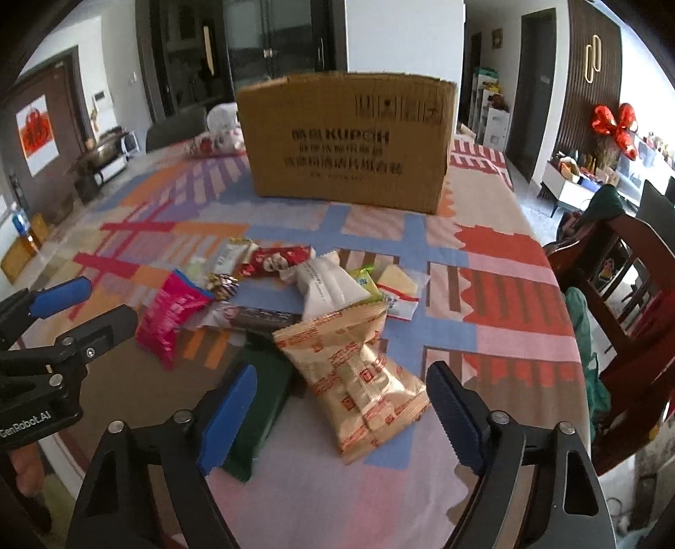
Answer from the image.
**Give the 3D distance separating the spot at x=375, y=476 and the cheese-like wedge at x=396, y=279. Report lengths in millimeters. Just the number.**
143

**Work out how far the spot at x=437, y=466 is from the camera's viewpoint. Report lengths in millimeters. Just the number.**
119

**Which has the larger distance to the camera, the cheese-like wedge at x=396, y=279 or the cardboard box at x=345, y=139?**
cardboard box

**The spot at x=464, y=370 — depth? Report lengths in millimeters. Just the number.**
158

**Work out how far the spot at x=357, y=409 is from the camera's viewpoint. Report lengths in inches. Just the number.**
4.9

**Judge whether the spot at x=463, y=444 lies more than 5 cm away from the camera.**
yes

